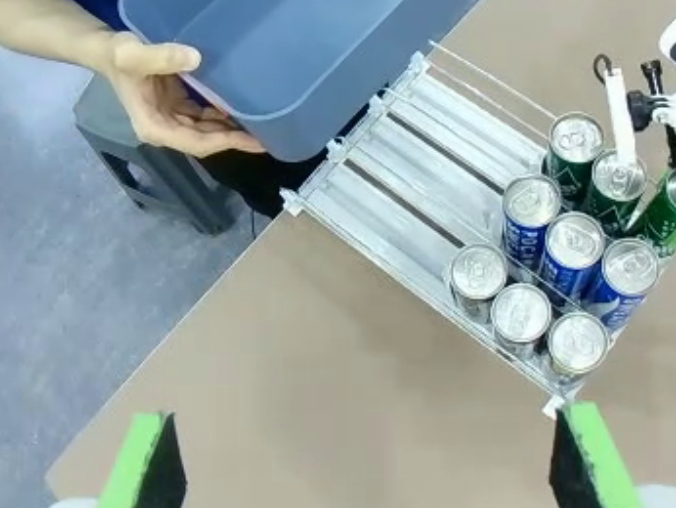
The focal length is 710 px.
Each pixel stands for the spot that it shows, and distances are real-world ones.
<question>Length of the straight line joining the point at x=88, y=126 and the point at x=67, y=229? Roughly is fine. Reply in plain English.</question>
<answer>Roughly 21 in in a straight line.</answer>
<question>Length of the straight line joining the point at x=337, y=53 and the point at x=34, y=118? Roughly is fine. Reply in plain English.</question>
<answer>Roughly 72 in in a straight line.</answer>
<question>Length of the straight line joining the point at x=542, y=325 and the point at x=354, y=450? Roughly is fine. Reply in plain English.</question>
<answer>Roughly 10 in in a straight line.</answer>
<question>hey which is further back, the point at x=34, y=118 or the point at x=542, y=325
Reply in plain English.</question>
<answer>My answer is the point at x=34, y=118.</answer>
<question>Compute the depth of the point at x=227, y=325 in camera coordinates. Roughly is fine. Reply in plain English.</question>
<answer>Its depth is about 31 in.</answer>
<question>Find the distance between the point at x=88, y=126 and the camera. Roughly is fine. Reply in plain English.</question>
<answer>Roughly 59 in.</answer>
<question>Along the viewing direction, how far away is the point at x=67, y=229? Roughly is fine. Reply in plain English.</question>
<answer>Around 76 in.</answer>
<question>The point at x=354, y=450 nearer to the lens than the point at x=337, y=53?</question>
<answer>No</answer>
